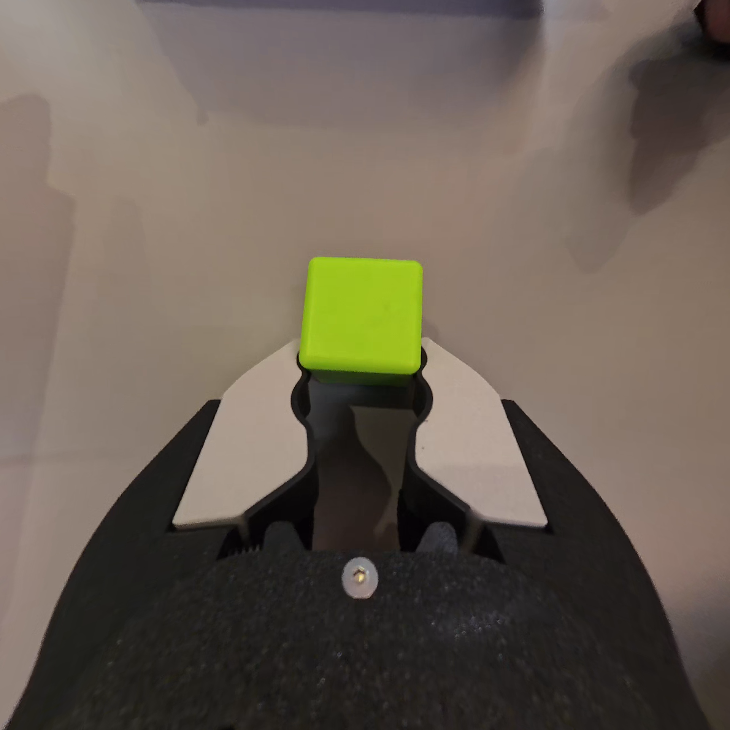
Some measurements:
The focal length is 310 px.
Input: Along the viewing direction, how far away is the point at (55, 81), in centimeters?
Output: 18.1 cm.
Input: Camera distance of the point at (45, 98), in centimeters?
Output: That's 17.9 cm.
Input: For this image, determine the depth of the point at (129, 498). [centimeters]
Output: The point at (129, 498) sits about 6.5 cm away.
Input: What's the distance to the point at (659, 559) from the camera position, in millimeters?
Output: Somewhere near 126 mm.
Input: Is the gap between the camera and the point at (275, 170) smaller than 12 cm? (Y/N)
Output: N
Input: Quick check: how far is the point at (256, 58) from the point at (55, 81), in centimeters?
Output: About 12.0 cm apart.
